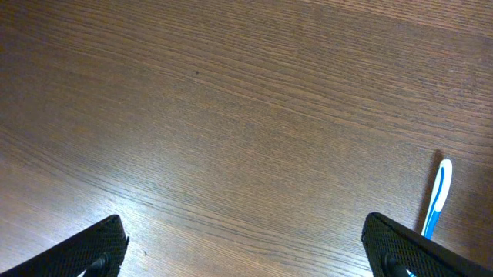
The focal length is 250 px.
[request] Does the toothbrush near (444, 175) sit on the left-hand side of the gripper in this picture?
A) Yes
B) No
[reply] B) No
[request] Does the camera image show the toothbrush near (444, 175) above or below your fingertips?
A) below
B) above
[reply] B) above
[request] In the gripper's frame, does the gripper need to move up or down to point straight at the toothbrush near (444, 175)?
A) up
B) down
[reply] B) down
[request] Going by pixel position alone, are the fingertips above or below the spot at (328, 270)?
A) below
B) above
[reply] B) above
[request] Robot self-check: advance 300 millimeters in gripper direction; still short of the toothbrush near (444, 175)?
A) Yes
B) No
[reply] B) No
